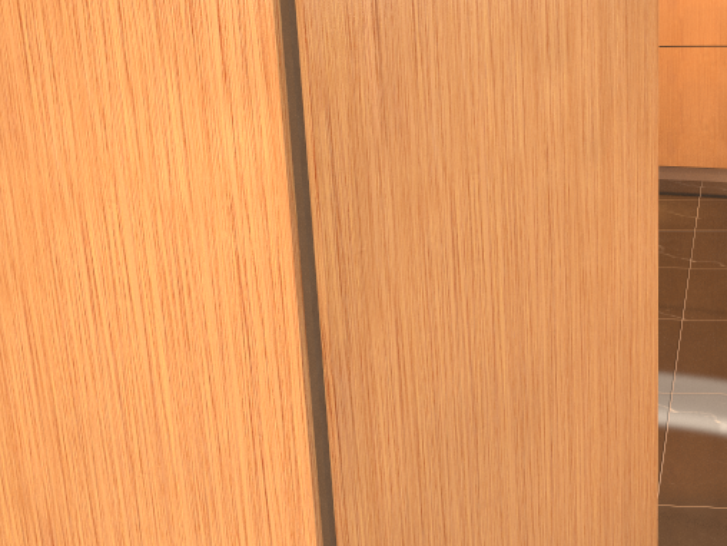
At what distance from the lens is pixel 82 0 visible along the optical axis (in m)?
0.67

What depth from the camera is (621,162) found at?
0.87 m

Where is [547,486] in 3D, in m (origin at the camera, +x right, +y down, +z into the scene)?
(0.12, 0.14, 0.83)

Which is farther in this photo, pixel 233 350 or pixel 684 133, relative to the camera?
pixel 684 133

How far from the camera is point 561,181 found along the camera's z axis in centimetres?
81

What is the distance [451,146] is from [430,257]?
0.20 feet

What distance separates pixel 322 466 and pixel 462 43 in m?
0.24

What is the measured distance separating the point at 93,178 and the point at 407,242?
0.17 m

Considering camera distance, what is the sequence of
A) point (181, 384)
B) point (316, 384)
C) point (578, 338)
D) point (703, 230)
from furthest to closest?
point (703, 230), point (578, 338), point (181, 384), point (316, 384)

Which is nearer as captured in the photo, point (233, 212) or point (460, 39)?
point (233, 212)

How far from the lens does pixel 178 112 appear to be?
645 millimetres

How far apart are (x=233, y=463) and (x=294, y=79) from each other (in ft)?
0.68

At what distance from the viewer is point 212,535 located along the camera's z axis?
0.70 metres

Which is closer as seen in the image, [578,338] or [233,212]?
[233,212]

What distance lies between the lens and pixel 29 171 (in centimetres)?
72

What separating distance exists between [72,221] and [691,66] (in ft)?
27.7

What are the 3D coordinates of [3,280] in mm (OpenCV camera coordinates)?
(-205, 5, 758)

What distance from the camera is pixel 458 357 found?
0.73 metres

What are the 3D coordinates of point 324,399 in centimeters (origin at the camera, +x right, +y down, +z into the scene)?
(-2, 6, 64)

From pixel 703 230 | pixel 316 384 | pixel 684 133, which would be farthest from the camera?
pixel 684 133

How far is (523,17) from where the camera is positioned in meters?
0.75

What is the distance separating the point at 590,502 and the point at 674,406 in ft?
11.4

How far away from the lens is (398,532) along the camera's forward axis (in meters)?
0.69
